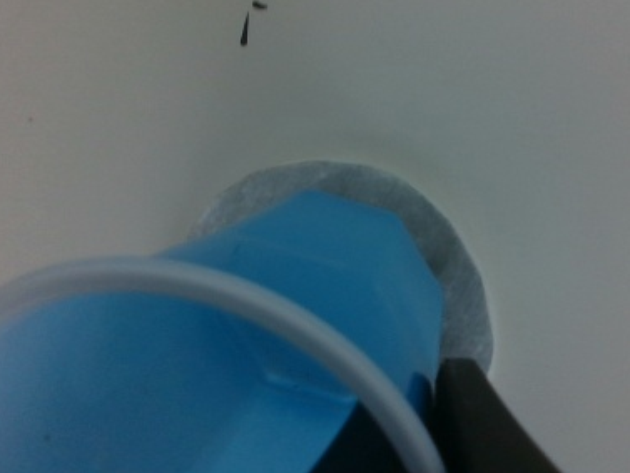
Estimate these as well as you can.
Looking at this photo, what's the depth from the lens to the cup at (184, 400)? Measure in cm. It's 16.2 centimetres away.
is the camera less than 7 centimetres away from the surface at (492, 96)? No
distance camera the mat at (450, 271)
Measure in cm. It's 17.1 centimetres away.
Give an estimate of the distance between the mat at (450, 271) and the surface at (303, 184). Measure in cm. 4.2 centimetres or so.
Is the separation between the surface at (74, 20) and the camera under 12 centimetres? No
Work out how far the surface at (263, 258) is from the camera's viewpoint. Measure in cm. It's 17.4 centimetres away.
